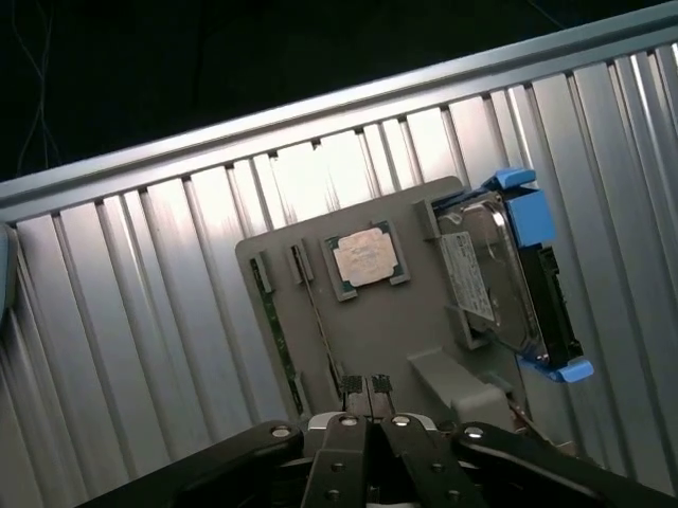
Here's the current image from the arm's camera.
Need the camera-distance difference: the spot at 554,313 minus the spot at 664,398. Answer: about -162 millimetres
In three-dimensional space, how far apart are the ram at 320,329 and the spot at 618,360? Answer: about 278 millimetres
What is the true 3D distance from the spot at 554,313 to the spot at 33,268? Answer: about 413 millimetres
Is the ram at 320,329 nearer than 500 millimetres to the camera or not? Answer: yes
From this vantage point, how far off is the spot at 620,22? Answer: about 377 millimetres
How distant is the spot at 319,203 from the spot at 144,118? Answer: about 1000 millimetres
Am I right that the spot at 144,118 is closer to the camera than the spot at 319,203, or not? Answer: no
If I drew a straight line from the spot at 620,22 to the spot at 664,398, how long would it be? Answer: about 349 millimetres
